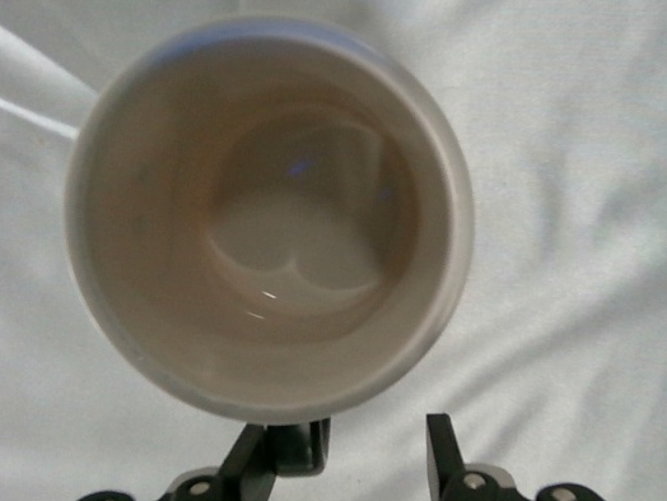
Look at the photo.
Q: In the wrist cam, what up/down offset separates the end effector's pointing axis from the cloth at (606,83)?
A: Up: 0.124 meters
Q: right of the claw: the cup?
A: No
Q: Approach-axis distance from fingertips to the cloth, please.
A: Around 0.042 meters
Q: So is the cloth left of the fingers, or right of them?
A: Right
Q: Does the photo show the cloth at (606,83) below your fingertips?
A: No
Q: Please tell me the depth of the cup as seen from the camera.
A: Around 0.178 meters
